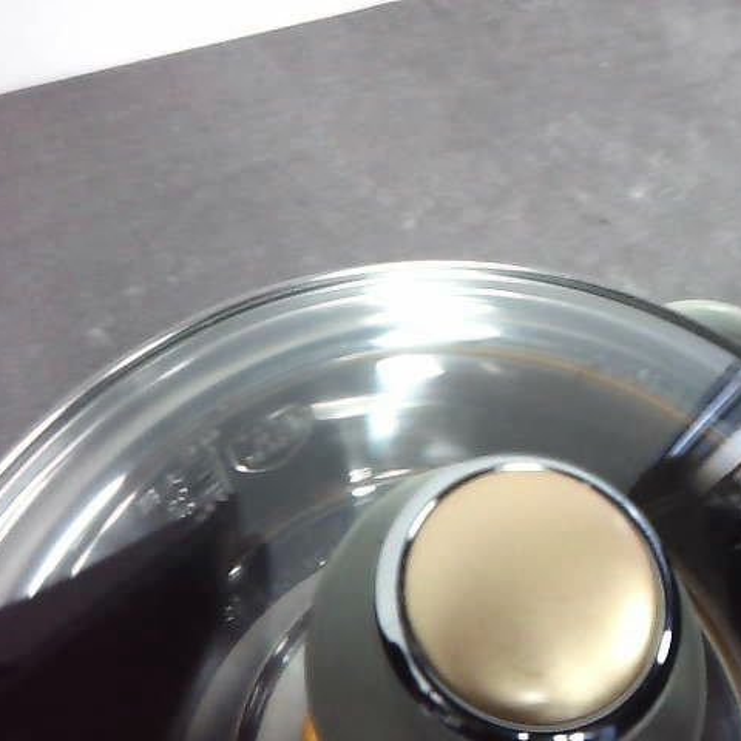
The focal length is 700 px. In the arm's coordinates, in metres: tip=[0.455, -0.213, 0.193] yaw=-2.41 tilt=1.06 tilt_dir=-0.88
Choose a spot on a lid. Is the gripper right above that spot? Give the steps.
Lid: at (241, 439)
Going straight down, the gripper lands at: (474, 513)
Gap right in the image: about -0.061 m
Gap up in the image: about 0.047 m
Image right, in the arm's axes = (cos(yaw), sin(yaw)) = (cos(-2.41), sin(-2.41)) = (-0.744, -0.668)
Image up, in the arm's axes = (-sin(yaw), cos(yaw)) = (0.668, -0.744)
Move = gap right * image right + gap up * image up = -0.061 * (-0.744, -0.668) + 0.047 * (0.668, -0.744) = (0.077, 0.006) m
Goal = tip + move = (0.455, -0.213) + (0.077, 0.006) = (0.532, -0.207) m
Distance to move = sqrt(0.077^2 + 0.006^2) = 0.077 m
Lined up (within 0.02 m)? 0.077 >= 0.02, so no
